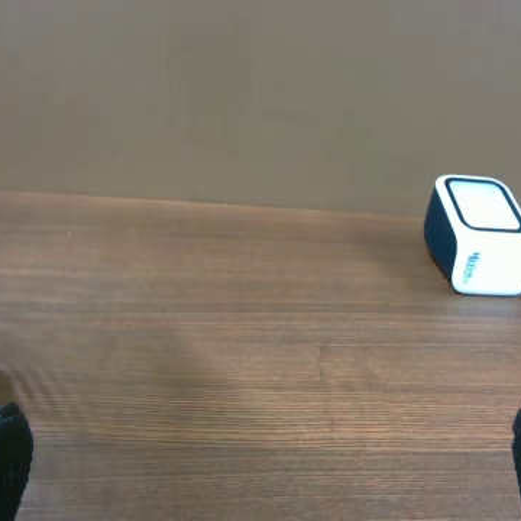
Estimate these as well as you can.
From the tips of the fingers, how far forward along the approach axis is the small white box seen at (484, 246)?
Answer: Close to 35 centimetres.
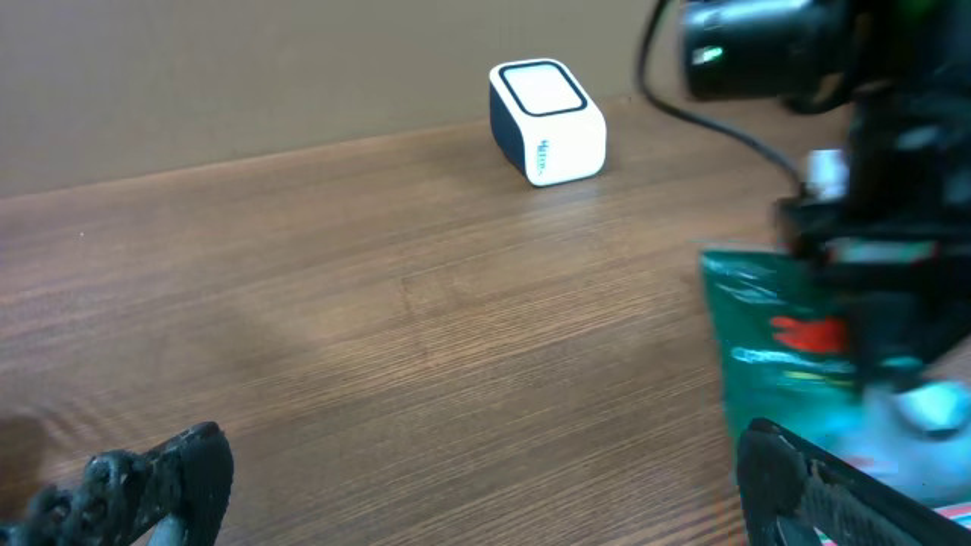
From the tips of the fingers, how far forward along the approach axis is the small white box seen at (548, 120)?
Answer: Close to 41 centimetres.
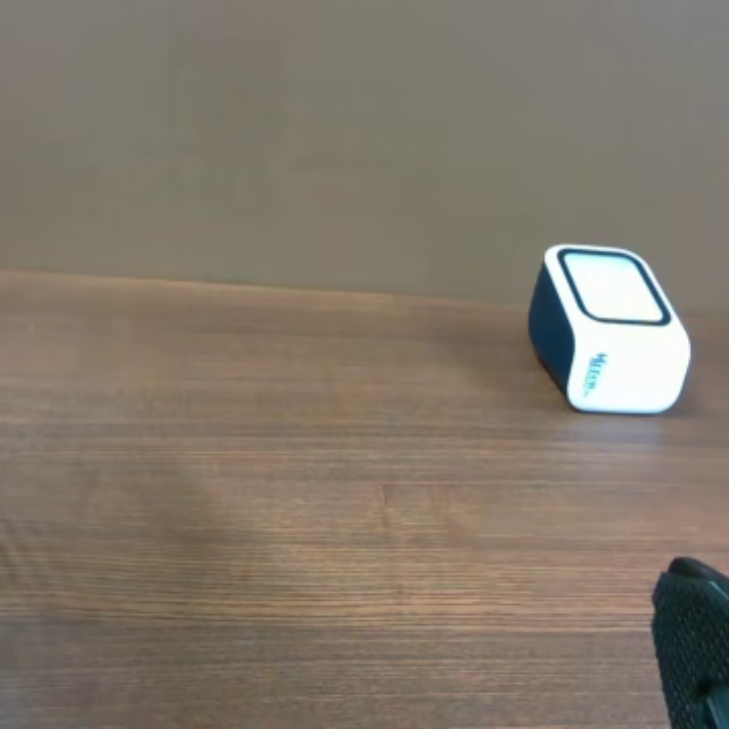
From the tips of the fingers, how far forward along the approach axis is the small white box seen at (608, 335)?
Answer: Close to 35 centimetres.
